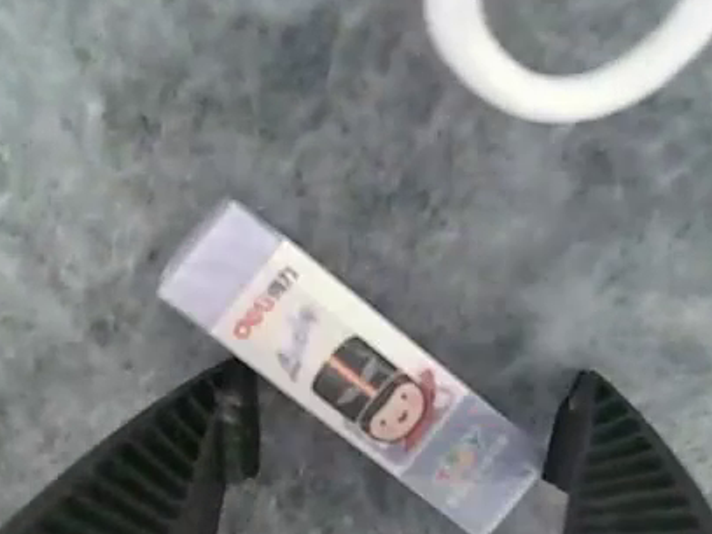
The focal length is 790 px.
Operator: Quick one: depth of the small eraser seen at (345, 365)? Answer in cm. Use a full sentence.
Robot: In this image, the depth of the small eraser seen at (345, 365) is roughly 11.6cm.
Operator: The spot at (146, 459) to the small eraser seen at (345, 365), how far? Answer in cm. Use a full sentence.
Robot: Measured point to point, the spot at (146, 459) and the small eraser seen at (345, 365) are 3.1cm apart.
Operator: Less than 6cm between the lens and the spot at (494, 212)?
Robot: no
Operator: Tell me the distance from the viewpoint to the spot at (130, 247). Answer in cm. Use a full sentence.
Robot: In this image, the depth of the spot at (130, 247) is roughly 12.2cm.
